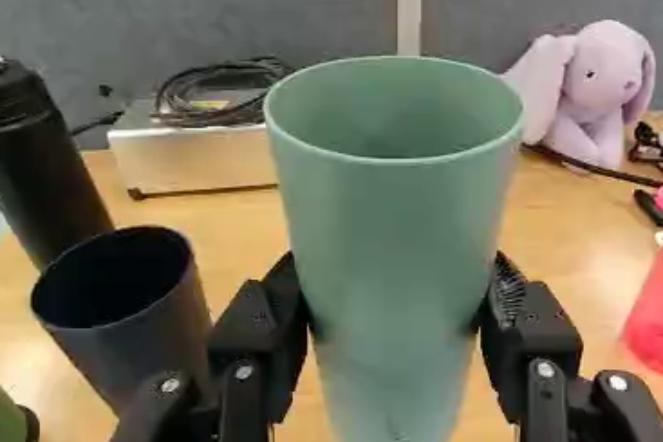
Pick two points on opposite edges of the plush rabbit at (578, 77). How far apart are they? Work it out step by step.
Actual size ≈ 19.0 cm
Edge pixels: (557, 151), (595, 21)
Size in pixels = √((595 - 557)² + (151 - 21)²) = 135 px
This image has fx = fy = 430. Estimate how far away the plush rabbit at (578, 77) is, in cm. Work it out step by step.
Distance = focal length · actual size / size in pixels = 430 · 19.0 / 135 = 60.5 cm
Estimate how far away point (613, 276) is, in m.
0.490
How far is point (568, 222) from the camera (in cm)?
56.7
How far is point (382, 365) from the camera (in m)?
0.143
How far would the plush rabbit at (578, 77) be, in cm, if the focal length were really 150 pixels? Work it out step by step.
Distance = focal length · actual size / size in pixels = 150 · 19.0 / 135 = 21.1 cm
